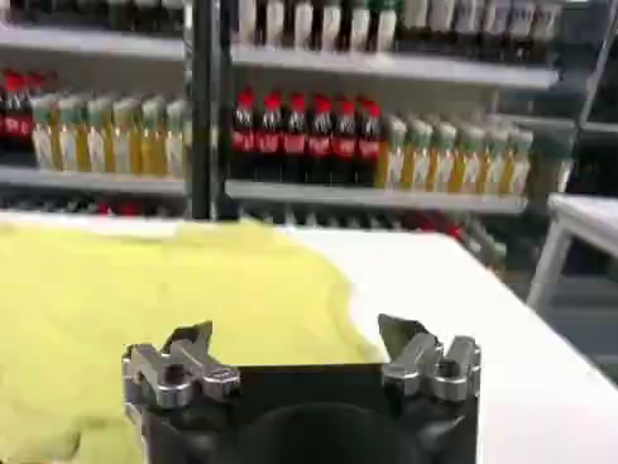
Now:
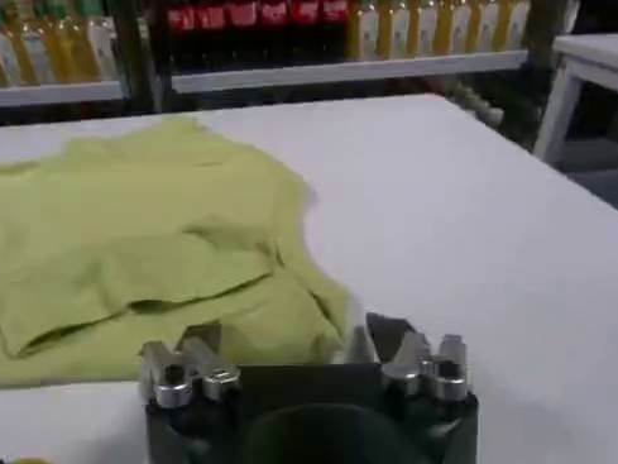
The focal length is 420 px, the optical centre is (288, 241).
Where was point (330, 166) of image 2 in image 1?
[365, 284]
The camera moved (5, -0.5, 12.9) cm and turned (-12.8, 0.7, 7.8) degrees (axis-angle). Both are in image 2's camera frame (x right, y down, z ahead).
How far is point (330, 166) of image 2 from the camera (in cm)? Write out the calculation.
In image 1: (365, 284)
Lens distortion: small
Corrected for the turn = (365, 284) rotated by (12.8, -0.7, -7.8) degrees = (359, 179)
Disparity in x = 359 - 330 = 29 px
Pixels from centre = 359 - 288 = 71 px
Depth = (focal length · move right - pixels from centre · move ahead) / disparity = (420 · 5 - 71 · 12.9) / 29 = (2100 - 915.9) / 29 = 1184.1 / 29 = 40.8 cm
